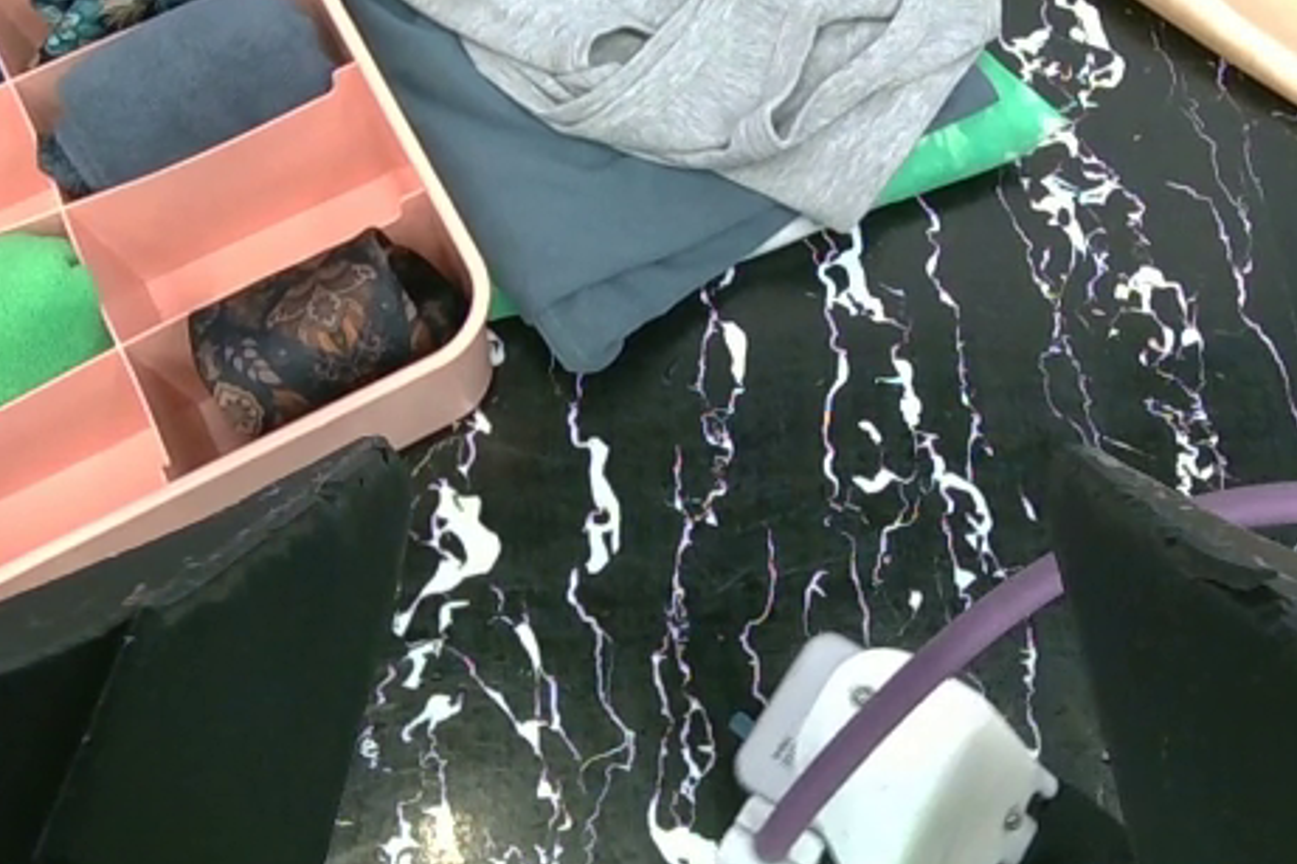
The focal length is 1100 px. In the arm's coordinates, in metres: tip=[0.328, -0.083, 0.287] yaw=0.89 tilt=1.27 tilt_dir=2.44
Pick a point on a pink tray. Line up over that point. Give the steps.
Pink tray: at (116, 454)
Going straight down, the gripper lands at: (687, 678)
Offset right in the image ≈ -0.218 m
Offset up in the image ≈ 0.074 m
Image right, in the arm's axes = (cos(yaw), sin(yaw)) = (cos(0.89), sin(0.89)) = (0.629, 0.777)
Image up, in the arm's axes = (-sin(yaw), cos(yaw)) = (-0.777, 0.629)
Move = offset right · image right + offset up · image up = -0.218 · (0.629, 0.777) + 0.074 · (-0.777, 0.629) = (-0.195, -0.123) m
Target = tip + move = (0.328, -0.083) + (-0.195, -0.123) = (0.133, -0.206) m
Length of the move = √((-0.195)² + (-0.123)²) = 0.231 m
Lined up before the move (within 0.02 m)? 0.231 ≥ 0.02, so no
